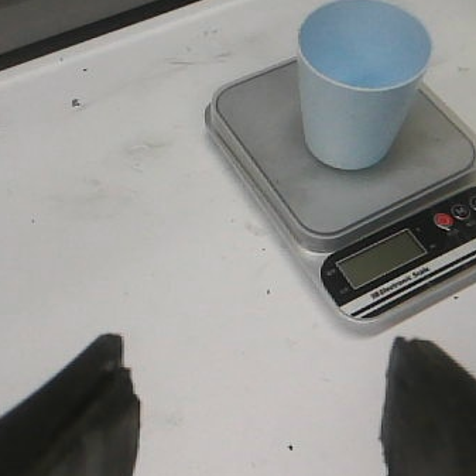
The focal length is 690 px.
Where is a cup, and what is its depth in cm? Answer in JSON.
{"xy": [362, 47], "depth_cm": 42.1}
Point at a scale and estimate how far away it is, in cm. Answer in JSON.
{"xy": [390, 236], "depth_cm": 42.9}
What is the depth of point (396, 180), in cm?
43.8
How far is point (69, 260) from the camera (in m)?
0.44
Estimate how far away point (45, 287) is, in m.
0.43
